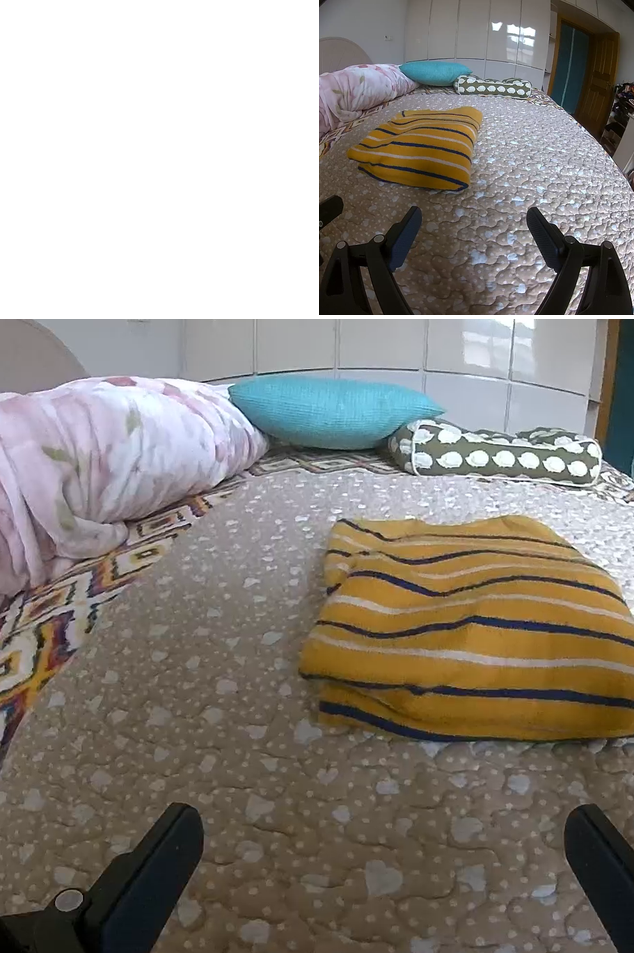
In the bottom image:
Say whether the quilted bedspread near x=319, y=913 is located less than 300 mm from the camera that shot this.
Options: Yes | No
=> Yes
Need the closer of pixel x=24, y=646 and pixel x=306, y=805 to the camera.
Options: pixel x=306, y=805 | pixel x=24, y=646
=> pixel x=306, y=805
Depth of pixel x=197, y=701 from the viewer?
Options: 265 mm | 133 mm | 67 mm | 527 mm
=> 265 mm
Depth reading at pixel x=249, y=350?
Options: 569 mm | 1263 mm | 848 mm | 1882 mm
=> 1882 mm
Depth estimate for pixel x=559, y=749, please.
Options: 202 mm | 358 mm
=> 202 mm
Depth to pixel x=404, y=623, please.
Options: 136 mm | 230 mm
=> 230 mm
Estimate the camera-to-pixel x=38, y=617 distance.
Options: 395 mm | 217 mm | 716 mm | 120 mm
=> 395 mm
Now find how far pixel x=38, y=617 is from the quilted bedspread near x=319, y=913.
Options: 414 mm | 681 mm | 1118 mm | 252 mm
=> 414 mm
